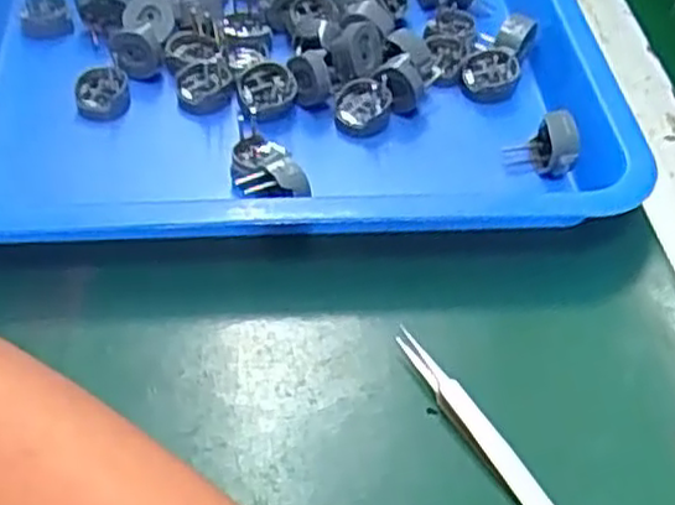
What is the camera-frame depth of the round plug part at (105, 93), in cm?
42.7
